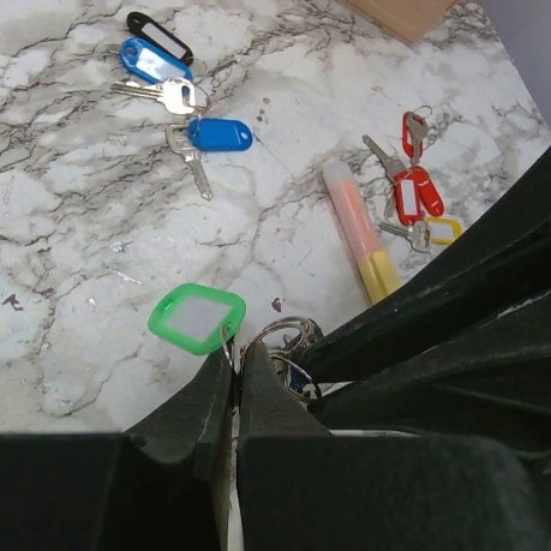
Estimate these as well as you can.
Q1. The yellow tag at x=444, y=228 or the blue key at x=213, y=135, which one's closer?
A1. The blue key

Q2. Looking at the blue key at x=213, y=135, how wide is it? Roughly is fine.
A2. About 2 centimetres

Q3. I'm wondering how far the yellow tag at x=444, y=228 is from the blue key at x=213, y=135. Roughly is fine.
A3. About 22 centimetres

